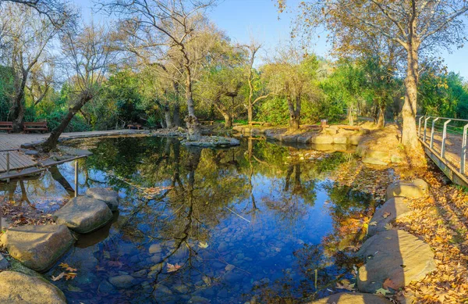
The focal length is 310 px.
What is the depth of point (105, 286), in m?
4.465
